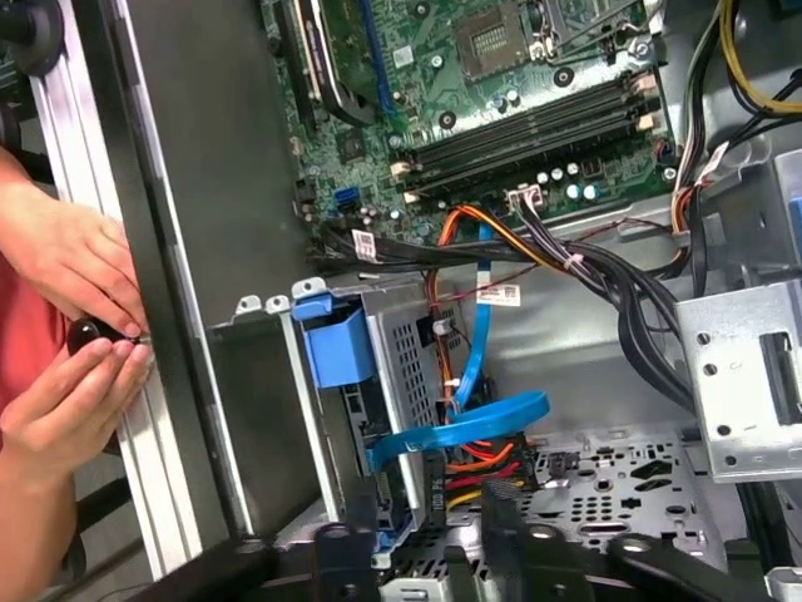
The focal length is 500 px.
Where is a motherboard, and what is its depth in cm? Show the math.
Location: (427, 107)
Opposite edges: (287, 122), (666, 122)
Span in the image = 666 - 287 = 379 px
Actual span ≈ 25.5 cm
Depth = focal length * actual span / span in the image = 500 * 25.5 / 379 = 33.6 cm
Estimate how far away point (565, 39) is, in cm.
28.8
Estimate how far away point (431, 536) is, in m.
0.228
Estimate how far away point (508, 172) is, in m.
0.303
